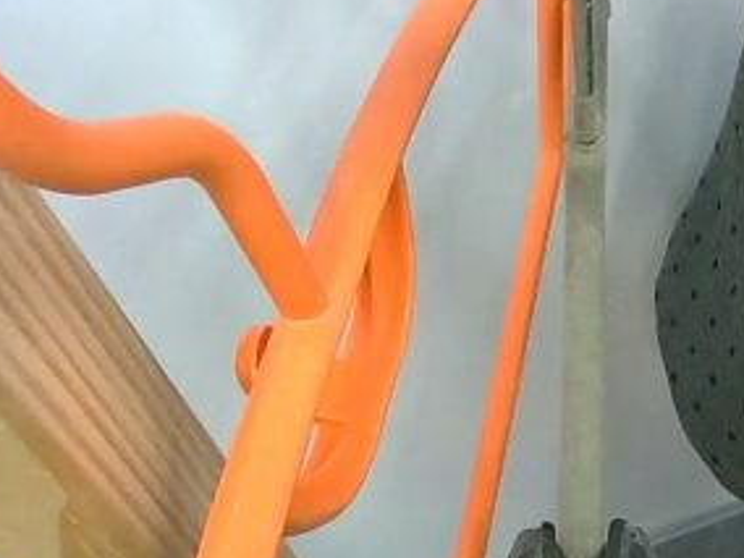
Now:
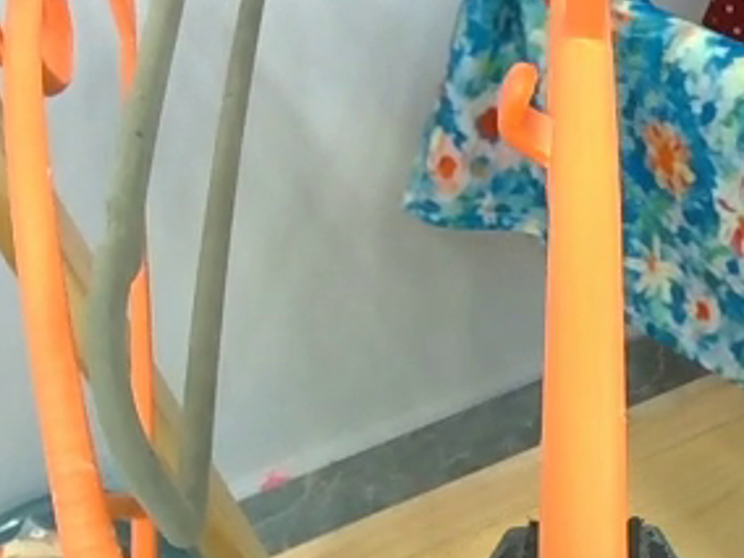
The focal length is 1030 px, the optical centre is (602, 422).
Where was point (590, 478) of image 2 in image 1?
moved
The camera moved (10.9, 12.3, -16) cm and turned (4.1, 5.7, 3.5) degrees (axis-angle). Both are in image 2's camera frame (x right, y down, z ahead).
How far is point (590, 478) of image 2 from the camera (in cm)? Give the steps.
Match in image 1: it moved, so can't triangulate
Depth ≈ 12.2 cm
